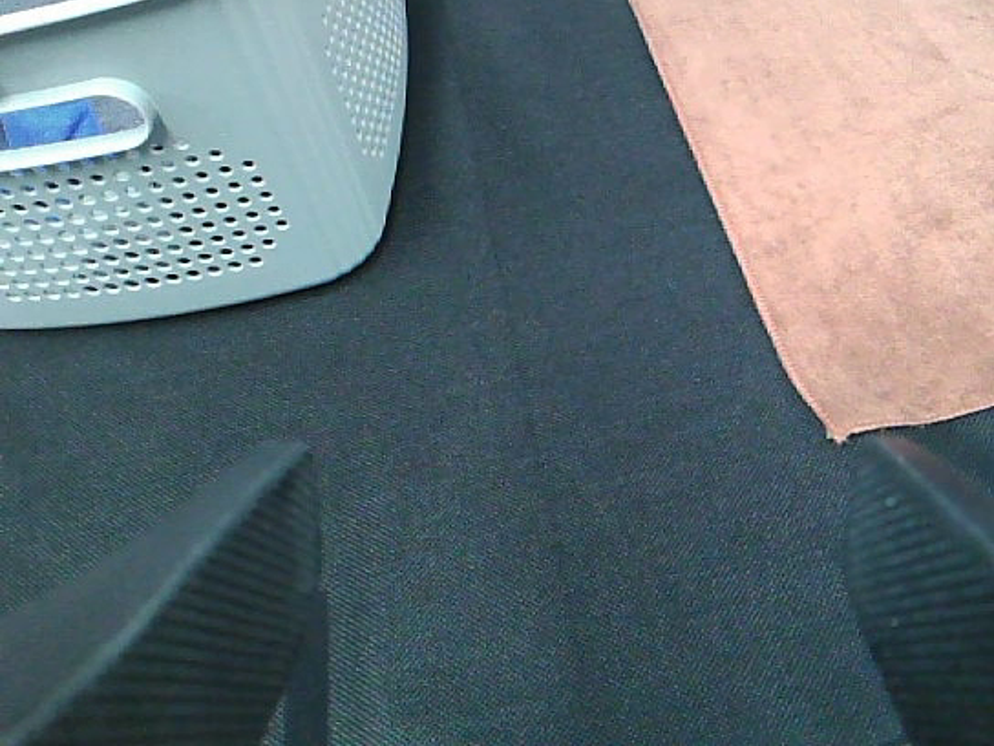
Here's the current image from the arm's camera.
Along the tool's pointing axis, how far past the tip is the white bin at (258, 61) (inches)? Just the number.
10.0
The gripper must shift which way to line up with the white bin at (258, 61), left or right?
left
